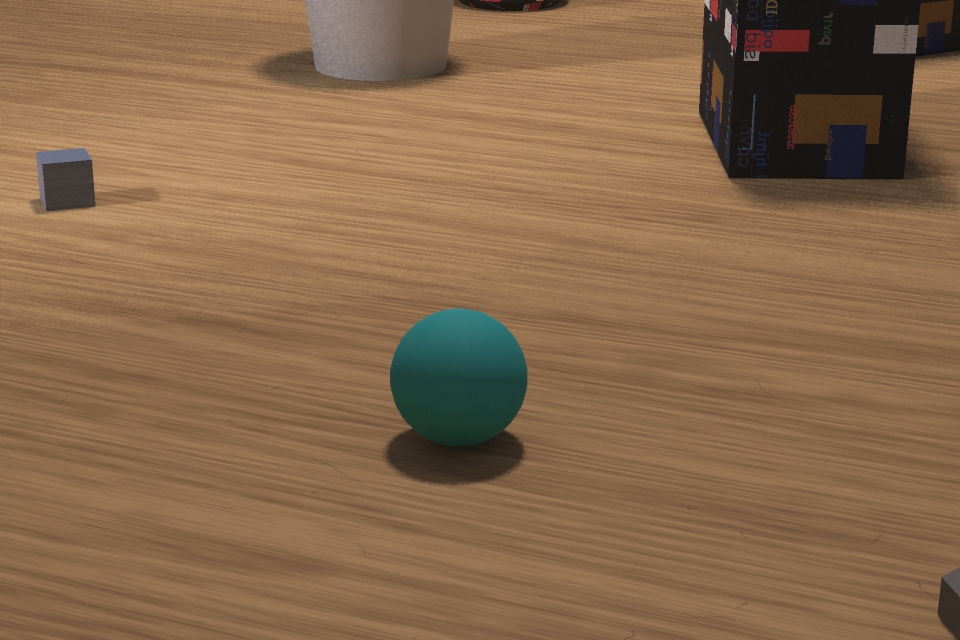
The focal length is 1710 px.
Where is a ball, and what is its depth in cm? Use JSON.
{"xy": [458, 377], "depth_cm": 39.0}
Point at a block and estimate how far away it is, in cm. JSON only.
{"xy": [65, 179], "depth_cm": 58.2}
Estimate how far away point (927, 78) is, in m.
0.780
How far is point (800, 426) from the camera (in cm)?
42.1
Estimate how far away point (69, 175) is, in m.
0.582
